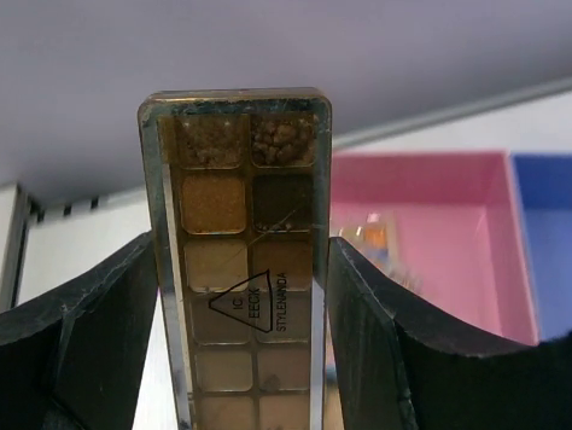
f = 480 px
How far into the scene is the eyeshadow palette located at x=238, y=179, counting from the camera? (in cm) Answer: 13.2 centimeters
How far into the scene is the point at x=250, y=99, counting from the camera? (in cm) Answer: 12.3 centimeters
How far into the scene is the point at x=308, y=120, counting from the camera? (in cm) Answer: 12.6 centimeters
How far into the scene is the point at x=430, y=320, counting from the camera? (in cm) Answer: 8.4 centimeters
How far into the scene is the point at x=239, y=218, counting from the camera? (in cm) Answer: 13.7 centimeters
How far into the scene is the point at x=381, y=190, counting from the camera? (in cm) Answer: 37.2 centimeters
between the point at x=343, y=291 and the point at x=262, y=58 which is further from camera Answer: the point at x=262, y=58
